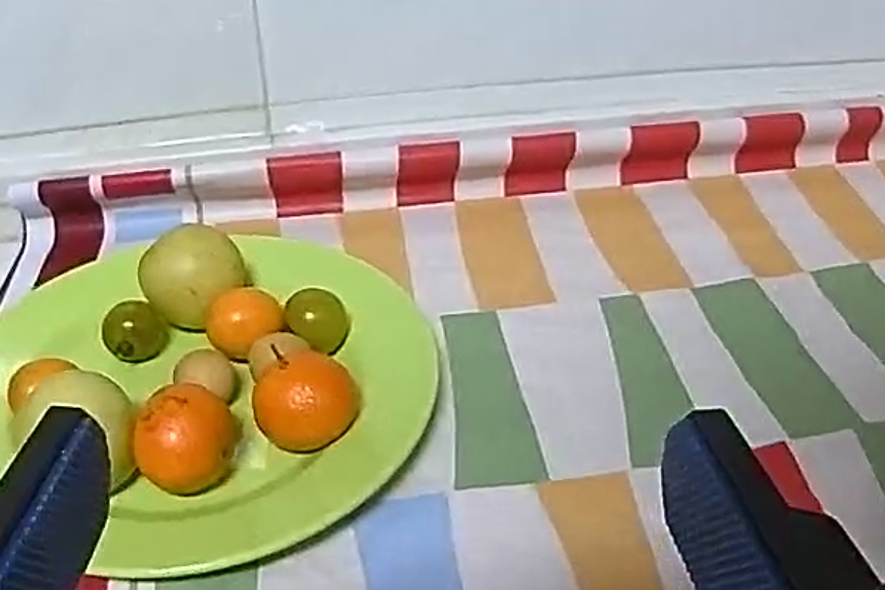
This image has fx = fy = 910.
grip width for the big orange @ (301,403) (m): 0.041
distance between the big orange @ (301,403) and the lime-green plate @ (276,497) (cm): 3.7
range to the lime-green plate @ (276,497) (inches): 12.7
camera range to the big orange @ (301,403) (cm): 33.9
